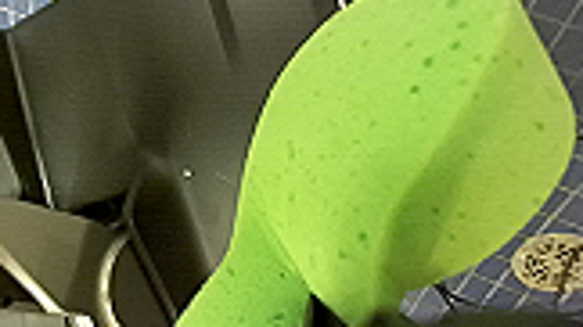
For the round pale floor fitting at column 552, row 260 versus point column 26, row 30, the deeper object is the round pale floor fitting at column 552, row 260.
How much farther point column 563, row 249 is than point column 268, row 34 from the camera: 28.9 centimeters.
Of point column 30, row 181 and point column 80, row 310, nearest the camera position is point column 80, row 310.
The camera sees point column 5, row 120 at a depth of 37.2 centimeters.
A straight line from the round pale floor fitting at column 552, row 260 to point column 26, row 30 would be 87.2 centimeters long.
